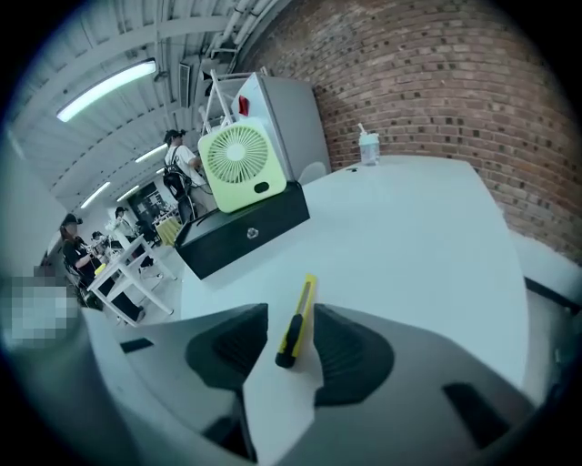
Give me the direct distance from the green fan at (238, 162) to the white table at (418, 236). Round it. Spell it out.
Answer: Thirty-three centimetres.
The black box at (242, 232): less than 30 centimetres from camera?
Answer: Yes.
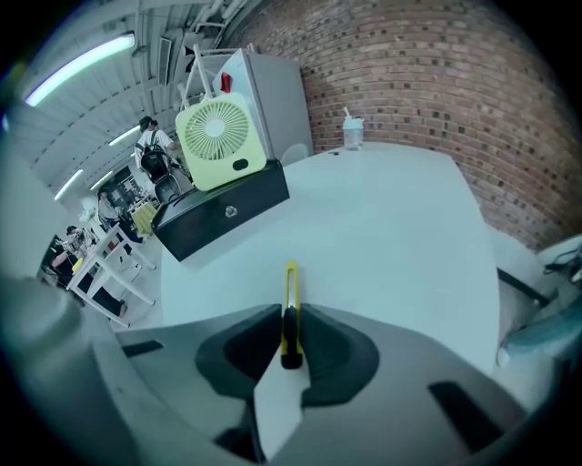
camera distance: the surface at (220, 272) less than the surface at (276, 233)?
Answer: Yes.
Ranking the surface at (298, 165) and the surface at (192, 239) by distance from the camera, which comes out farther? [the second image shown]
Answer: The surface at (298, 165).
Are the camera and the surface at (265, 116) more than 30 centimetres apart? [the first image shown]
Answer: Yes.
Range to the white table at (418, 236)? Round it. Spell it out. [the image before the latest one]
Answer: Seventeen centimetres.
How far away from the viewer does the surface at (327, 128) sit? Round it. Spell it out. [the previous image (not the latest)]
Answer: One hundred eight centimetres.
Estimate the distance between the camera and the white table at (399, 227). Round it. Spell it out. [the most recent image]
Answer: Eighteen centimetres.
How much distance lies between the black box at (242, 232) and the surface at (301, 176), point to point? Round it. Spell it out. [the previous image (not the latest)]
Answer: Seventy-five centimetres.
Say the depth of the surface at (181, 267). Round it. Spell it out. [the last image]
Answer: Nineteen centimetres.
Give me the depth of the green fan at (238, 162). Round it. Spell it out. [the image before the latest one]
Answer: Twenty-three centimetres.
